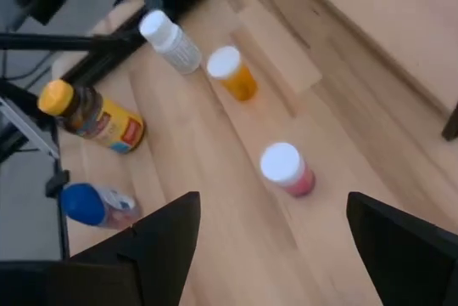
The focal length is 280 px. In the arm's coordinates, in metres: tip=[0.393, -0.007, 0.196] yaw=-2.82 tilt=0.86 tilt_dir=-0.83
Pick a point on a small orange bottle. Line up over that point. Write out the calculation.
Small orange bottle: pixel (227, 68)
Going straight down, the gripper lands at: (347, 246)
Error right in the picture ≈ -0.103 m
Error up in the picture ≈ 0.204 m
Picture right, in the arm's axes = (cos(yaw), sin(yaw)) = (cos(-2.82), sin(-2.82)) = (-0.949, -0.316)
Picture up, in the arm's axes = (-sin(yaw), cos(yaw)) = (0.316, -0.949)
Move = error right × picture right + error up × picture up = -0.103 × (-0.949, -0.316) + 0.204 × (0.316, -0.949) = (0.162, -0.161) m
New position = tip + move = (0.393, -0.007) + (0.162, -0.161) = (0.555, -0.168) m
Distance to move = √(0.162² + (-0.161)²) = 0.228 m
Lined up before moving (within 0.02 m)? 0.228 ≥ 0.02, so no
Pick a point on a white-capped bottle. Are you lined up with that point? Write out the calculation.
White-capped bottle: pixel (163, 33)
Going straight down, the gripper lands at: (347, 246)
Error right in the picture ≈ -0.197 m
Error up in the picture ≈ 0.284 m
Picture right, in the arm's axes = (cos(yaw), sin(yaw)) = (cos(-2.82), sin(-2.82)) = (-0.949, -0.316)
Picture up, in the arm's axes = (-sin(yaw), cos(yaw)) = (0.316, -0.949)
Move = error right × picture right + error up × picture up = -0.197 × (-0.949, -0.316) + 0.284 × (0.316, -0.949) = (0.277, -0.207) m
New position = tip + move = (0.393, -0.007) + (0.277, -0.207) = (0.670, -0.214) m
Distance to move = √(0.277² + (-0.207)²) = 0.346 m
Lined up (within 0.02 m)? 0.346 ≥ 0.02, so no
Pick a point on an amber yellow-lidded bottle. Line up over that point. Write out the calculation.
Amber yellow-lidded bottle: pixel (87, 114)
Going straight down, the gripper lands at: (347, 246)
Error right in the picture ≈ -0.298 m
Error up in the picture ≈ 0.171 m
Picture right, in the arm's axes = (cos(yaw), sin(yaw)) = (cos(-2.82), sin(-2.82)) = (-0.949, -0.316)
Picture up, in the arm's axes = (-sin(yaw), cos(yaw)) = (0.316, -0.949)
Move = error right × picture right + error up × picture up = -0.298 × (-0.949, -0.316) + 0.171 × (0.316, -0.949) = (0.337, -0.068) m
New position = tip + move = (0.393, -0.007) + (0.337, -0.068) = (0.730, -0.075) m
Distance to move = √(0.337² + (-0.068)²) = 0.344 m
Lined up before moving (within 0.02 m)? 0.344 ≥ 0.02, so no
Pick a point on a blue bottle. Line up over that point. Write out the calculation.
Blue bottle: pixel (97, 206)
Going straight down, the gripper lands at: (347, 246)
Error right in the picture ≈ -0.279 m
Error up in the picture ≈ 0.050 m
Picture right, in the arm's axes = (cos(yaw), sin(yaw)) = (cos(-2.82), sin(-2.82)) = (-0.949, -0.316)
Picture up, in the arm's axes = (-sin(yaw), cos(yaw)) = (0.316, -0.949)
Move = error right × picture right + error up × picture up = -0.279 × (-0.949, -0.316) + 0.050 × (0.316, -0.949) = (0.281, 0.041) m
New position = tip + move = (0.393, -0.007) + (0.281, 0.041) = (0.674, 0.034) m
Distance to move = √(0.281² + 0.041²) = 0.284 m
Lined up before moving (within 0.02 m)? 0.284 ≥ 0.02, so no
